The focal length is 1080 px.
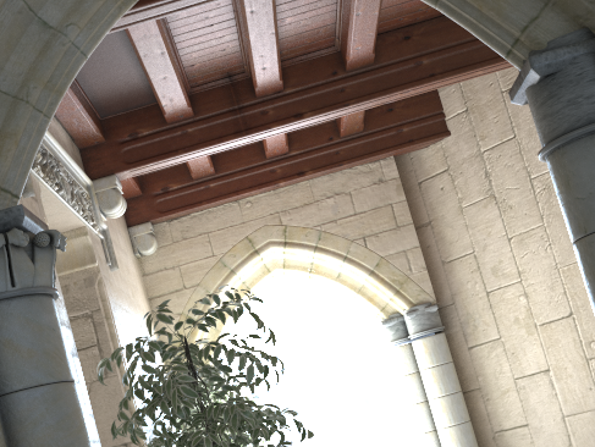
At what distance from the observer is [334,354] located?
10.1m

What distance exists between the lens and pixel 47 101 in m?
2.80

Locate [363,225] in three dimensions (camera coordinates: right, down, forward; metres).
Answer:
(0.50, 0.02, 8.43)

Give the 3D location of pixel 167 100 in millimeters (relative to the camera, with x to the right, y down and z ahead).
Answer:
(-774, -727, 6519)

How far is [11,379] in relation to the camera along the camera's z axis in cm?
259

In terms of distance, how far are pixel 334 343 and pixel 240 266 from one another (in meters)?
2.07

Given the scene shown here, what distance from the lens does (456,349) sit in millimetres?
8456

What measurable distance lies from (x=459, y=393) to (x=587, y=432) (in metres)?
0.97

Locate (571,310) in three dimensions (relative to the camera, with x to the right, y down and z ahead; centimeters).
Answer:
(193, 62, 777)

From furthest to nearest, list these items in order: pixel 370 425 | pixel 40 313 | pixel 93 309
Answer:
1. pixel 370 425
2. pixel 93 309
3. pixel 40 313

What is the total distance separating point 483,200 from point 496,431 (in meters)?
1.75

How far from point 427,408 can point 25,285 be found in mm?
5997

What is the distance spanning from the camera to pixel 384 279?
329 inches

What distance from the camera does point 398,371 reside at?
8.39m

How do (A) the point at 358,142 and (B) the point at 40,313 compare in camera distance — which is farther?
(A) the point at 358,142

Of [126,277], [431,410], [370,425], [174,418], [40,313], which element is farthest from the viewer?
[370,425]

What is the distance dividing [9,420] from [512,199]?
598 cm

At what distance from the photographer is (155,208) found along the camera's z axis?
835 centimetres

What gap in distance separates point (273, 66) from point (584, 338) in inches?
119

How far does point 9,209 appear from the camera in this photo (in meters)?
2.67

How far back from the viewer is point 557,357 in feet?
25.8

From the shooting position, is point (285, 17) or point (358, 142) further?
point (358, 142)

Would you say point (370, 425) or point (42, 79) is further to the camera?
point (370, 425)
